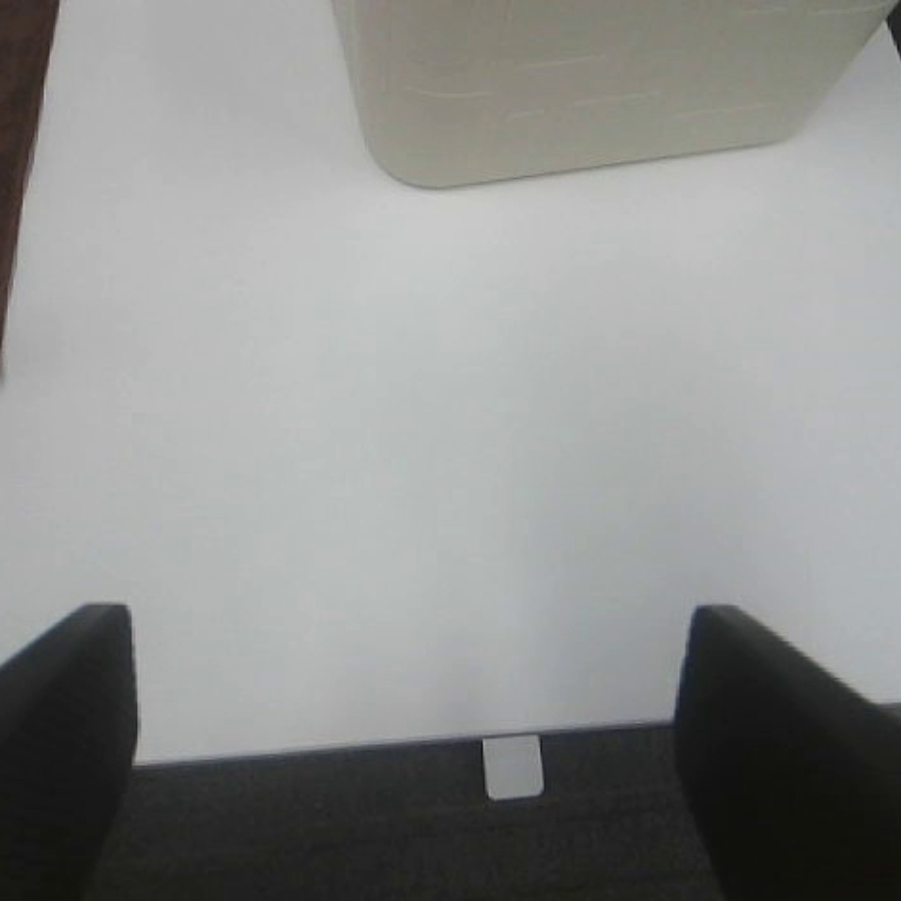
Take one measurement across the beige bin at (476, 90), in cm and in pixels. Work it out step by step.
Real span: about 19.4 cm
Opposite edges: (356, 93), (825, 93)
Span in pixels = 825 - 356 = 469 px
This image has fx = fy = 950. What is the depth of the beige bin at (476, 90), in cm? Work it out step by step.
Depth = focal length * real span / span in pixels = 950 * 19.4 / 469 = 39.3 cm
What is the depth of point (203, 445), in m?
0.371
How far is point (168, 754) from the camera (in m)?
0.324
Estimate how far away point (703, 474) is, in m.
0.372
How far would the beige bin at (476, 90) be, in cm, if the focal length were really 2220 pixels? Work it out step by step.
Depth = focal length * real span / span in pixels = 2220 * 19.4 / 469 = 91.8 cm
